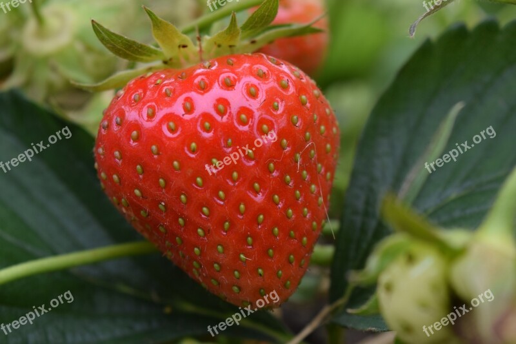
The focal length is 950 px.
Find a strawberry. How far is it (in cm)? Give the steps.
Position in the image: (220, 160)
Opposite edges: (148, 10), (293, 292)
Span in the image = sqrt((293 - 148)^2 + (292 - 10)^2) = 317 px
Actual span ≈ 4.4 cm
Depth = focal length * actual span / span in the image = 950 * 4.4 / 317 = 13.2 cm
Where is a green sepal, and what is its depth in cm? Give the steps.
Position in the image: (117, 79)
Opposite edges: (75, 86), (166, 66)
Span in the image = sqrt((166 - 75)^2 + (86 - 66)^2) = 93 px
Actual span ≈ 1.4 cm
Depth = focal length * actual span / span in the image = 950 * 1.4 / 93 = 14.3 cm
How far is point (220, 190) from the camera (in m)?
0.131
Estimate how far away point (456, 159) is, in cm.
15.4
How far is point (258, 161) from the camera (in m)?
0.130
